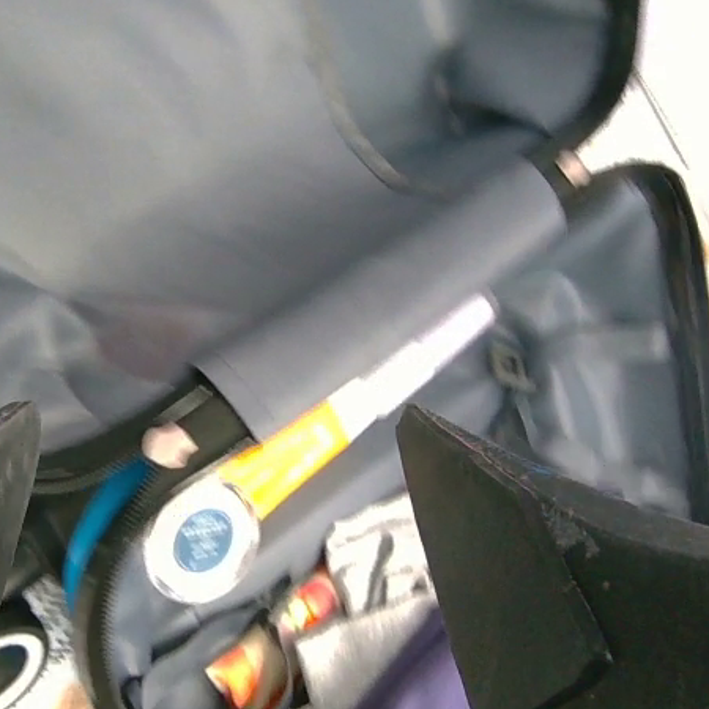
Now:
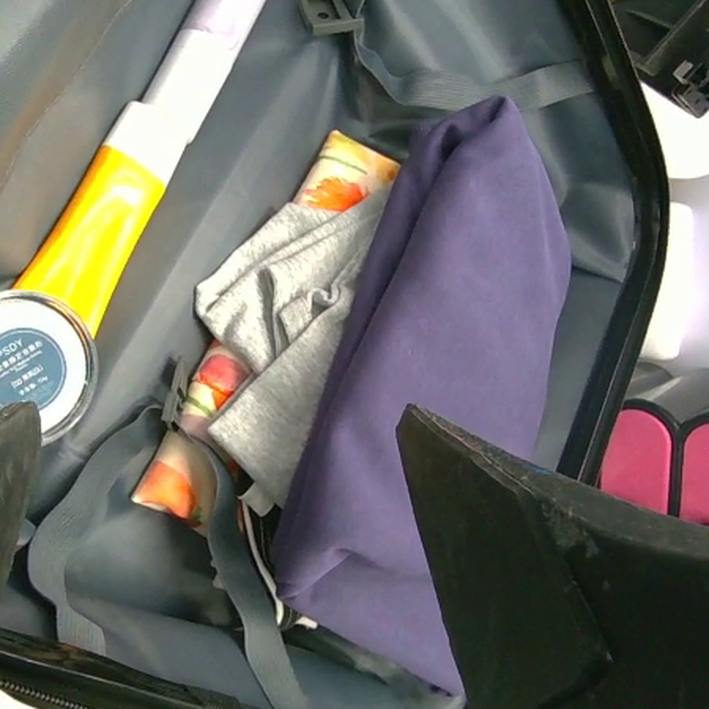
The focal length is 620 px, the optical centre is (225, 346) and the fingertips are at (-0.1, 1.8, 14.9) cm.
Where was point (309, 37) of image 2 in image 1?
[489, 376]
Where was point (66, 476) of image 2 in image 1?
[184, 632]
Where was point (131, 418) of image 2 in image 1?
[243, 606]
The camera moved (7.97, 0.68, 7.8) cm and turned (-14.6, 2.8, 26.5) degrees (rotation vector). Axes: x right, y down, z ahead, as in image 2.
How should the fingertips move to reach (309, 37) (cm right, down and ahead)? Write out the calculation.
Same point in image 1: (489, 376)
Lens distortion: small
Corrected for the turn = (489, 376) rotated by (14.6, -2.8, -26.5) degrees = (414, 104)
Shift in x = 414 - 309 = 105 px
Pixels from centre = 414 - 225 = 189 px
Depth = (focal length · move right - pixels from centre · move ahead) / shift = (620 · 7.97 - 189 · 7.8) / 105 = (4941.4 - 1474.2) / 105 = 3467.2 / 105 = 33.0 cm
Right of the camera ≈ 4.5 cm
Down from the camera ≈ -16.6 cm
Offset = (right, down, depth) - fingertips = (4.5, -16.6, 33.0) - (-0.1, 1.8, 14.9) = (4.6, -18.4, 18.1) cm
Between the fingers? no
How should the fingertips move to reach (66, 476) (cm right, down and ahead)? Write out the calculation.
Same point in image 1: (184, 632)
Lens distortion: small
Corrected for the turn = (184, 632) rotated by (14.6, -2.8, -26.5) degrees = (246, 458)
Shift in x = 246 - 66 = 180 px
Pixels from centre = 246 - 225 = 21 px
Depth = (focal length · move right - pixels from centre · move ahead) / shift = (620 · 7.97 - 21 · 7.8) / 180 = (4941.4 - 163.8) / 180 = 4777.6 / 180 = 26.5 cm
Right of the camera = (x - centre x) · depth / focal length = (66 - 225) · 26.5 / 620 = -6.8 cm
Down from the camera = (y - centre y) · depth / focal length = (476 - 346) · 26.5 / 620 = 5.6 cm
Offset = (right, down, depth) - fingertips = (-6.8, 5.6, 26.5) - (-0.1, 1.8, 14.9) = (-6.7, 3.8, 11.6) cm
Between the fingers? no
